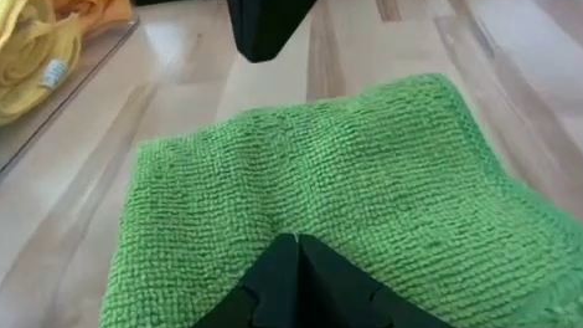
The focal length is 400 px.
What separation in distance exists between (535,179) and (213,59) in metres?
0.182

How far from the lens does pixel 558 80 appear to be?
0.609 ft

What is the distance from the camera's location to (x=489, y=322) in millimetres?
94

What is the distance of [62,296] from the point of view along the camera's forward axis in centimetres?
12.4

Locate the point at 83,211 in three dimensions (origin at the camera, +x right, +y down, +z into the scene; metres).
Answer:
(-0.083, 0.019, 0.154)

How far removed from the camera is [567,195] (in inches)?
5.31

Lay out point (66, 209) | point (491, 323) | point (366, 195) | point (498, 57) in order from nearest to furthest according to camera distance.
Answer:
point (491, 323) → point (366, 195) → point (66, 209) → point (498, 57)

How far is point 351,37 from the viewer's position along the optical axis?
0.245 m

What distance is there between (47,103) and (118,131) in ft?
0.219

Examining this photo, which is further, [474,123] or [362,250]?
[474,123]

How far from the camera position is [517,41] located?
0.217 metres

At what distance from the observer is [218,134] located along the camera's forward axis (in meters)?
0.136

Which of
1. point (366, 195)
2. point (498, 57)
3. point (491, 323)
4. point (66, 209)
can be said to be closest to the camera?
point (491, 323)

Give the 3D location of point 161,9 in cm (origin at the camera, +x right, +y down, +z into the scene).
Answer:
(-10.9, -12.9, 33.4)

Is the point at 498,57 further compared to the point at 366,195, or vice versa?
the point at 498,57

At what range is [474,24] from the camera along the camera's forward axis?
23.8cm

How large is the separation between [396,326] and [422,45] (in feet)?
0.643

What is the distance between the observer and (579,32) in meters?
0.215

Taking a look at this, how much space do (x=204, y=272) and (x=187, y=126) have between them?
0.103 meters

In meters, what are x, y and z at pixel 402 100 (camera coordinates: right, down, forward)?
(0.035, -0.020, 0.133)

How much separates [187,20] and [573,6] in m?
0.246

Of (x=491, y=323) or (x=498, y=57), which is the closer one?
(x=491, y=323)

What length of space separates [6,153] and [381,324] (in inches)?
8.20
